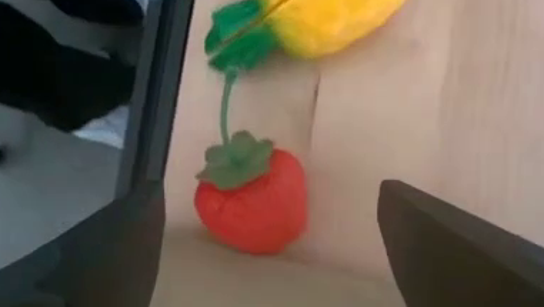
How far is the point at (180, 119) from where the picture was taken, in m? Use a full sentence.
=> In this image, the depth of the point at (180, 119) is roughly 0.193 meters.
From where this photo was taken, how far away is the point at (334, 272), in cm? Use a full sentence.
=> The depth of the point at (334, 272) is 18.4 centimeters.
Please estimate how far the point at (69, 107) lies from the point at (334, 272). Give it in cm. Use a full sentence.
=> In the real scene, the point at (69, 107) and the point at (334, 272) are separated by 67.1 centimeters, point to point.
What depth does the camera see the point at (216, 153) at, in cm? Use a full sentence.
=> Measured from the camera, the point at (216, 153) is 16.3 centimeters away.
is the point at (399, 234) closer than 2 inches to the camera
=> no
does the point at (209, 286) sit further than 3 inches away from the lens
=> yes
